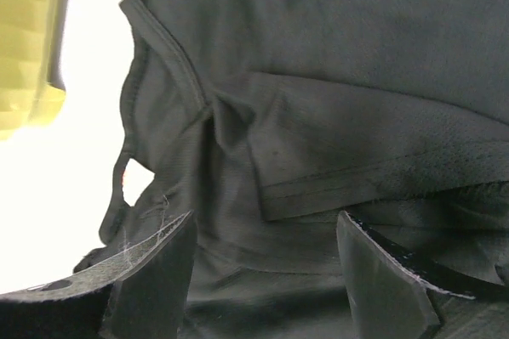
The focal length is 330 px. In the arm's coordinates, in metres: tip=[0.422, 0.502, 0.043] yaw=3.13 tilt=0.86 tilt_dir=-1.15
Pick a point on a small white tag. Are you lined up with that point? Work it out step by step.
Small white tag: at (137, 176)
Where the gripper would land if lowered straight down: (280, 214)
Gap right in the picture ~ -0.098 m
Gap up in the picture ~ 0.014 m
Picture right, in the arm's axes = (cos(yaw), sin(yaw)) = (cos(3.13), sin(3.13)) = (-1.000, 0.012)
Picture up, in the arm's axes = (-sin(yaw), cos(yaw)) = (-0.012, -1.000)
Move = gap right * picture right + gap up * picture up = -0.098 * (-1.000, 0.012) + 0.014 * (-0.012, -1.000) = (0.098, -0.015) m
New position = tip + move = (0.422, 0.502) + (0.098, -0.015) = (0.520, 0.487) m
Distance to move = sqrt(0.098**2 + (-0.015)**2) = 0.099 m
Lined up (within 0.02 m)? 0.099 >= 0.02, so no
